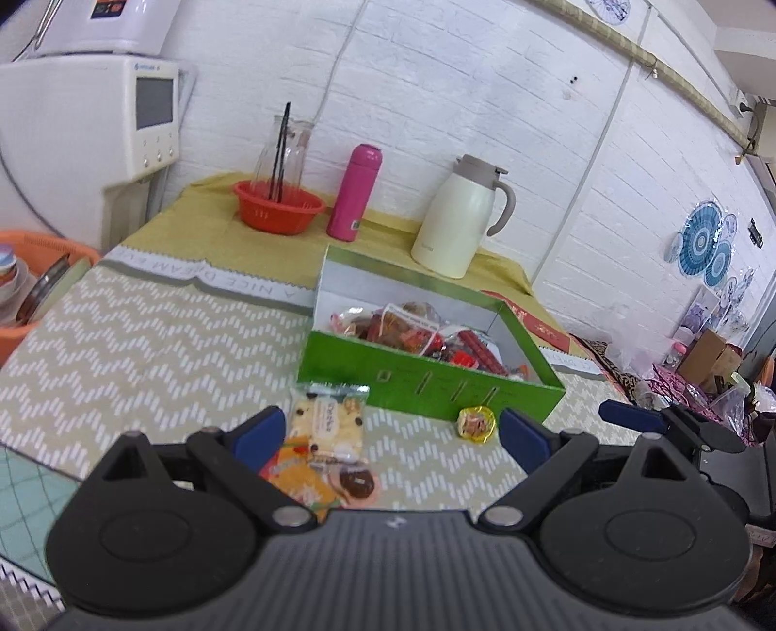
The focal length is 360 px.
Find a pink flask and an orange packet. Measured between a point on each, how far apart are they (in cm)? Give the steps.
Pink flask: pixel (354, 193), depth: about 66.7 cm
Orange packet: pixel (296, 478), depth: about 21.4 cm
Offset in the image plane: about 35.1 cm
Depth offset = 66.7 - 21.4 = 45.3 cm
Straight-line distance = sqrt(offset in the image plane^2 + depth offset^2) = sqrt(35.1^2 + 45.3^2) = 57.3 cm
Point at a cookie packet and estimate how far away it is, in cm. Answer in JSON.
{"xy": [330, 423], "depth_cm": 27.6}
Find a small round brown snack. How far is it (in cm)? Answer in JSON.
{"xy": [359, 483], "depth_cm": 24.6}
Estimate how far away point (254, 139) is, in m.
0.641
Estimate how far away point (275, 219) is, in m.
0.578
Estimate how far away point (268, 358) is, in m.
0.336
